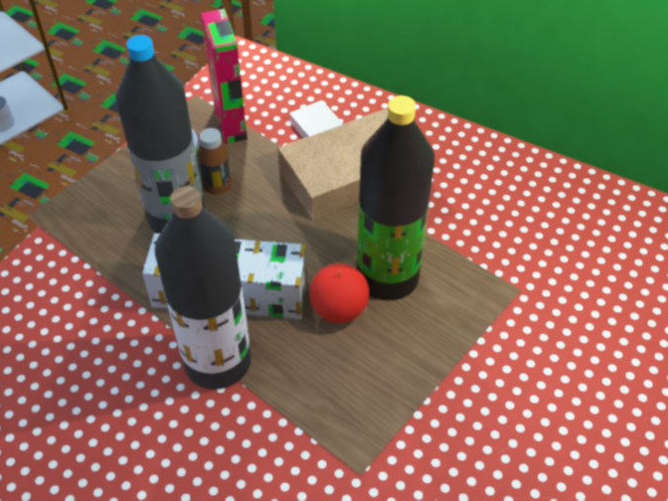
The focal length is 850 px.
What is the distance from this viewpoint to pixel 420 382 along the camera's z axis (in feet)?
3.539

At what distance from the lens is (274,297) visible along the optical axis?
1105 mm

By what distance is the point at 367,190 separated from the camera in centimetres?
101.5

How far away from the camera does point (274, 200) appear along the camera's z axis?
1275 millimetres

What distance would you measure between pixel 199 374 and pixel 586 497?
0.481m

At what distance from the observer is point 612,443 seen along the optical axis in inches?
40.48

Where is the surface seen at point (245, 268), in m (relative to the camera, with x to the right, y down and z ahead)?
(-0.115, 0.024, 1.096)

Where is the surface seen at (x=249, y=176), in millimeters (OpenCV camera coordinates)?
(-131, -114, 1307)

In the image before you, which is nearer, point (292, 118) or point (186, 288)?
point (186, 288)

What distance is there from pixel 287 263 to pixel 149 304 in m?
0.207

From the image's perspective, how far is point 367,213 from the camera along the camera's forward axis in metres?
1.044

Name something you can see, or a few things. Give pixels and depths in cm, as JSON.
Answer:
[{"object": "box", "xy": [225, 75], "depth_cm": 124.7}, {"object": "bottle", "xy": [394, 203], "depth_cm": 100.6}]

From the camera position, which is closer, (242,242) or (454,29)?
(242,242)

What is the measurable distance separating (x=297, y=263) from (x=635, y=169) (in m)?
0.689

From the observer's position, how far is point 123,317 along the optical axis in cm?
114.2

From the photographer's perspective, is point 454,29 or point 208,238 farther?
point 454,29

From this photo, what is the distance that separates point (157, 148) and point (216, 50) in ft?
0.665

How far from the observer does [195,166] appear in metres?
1.167
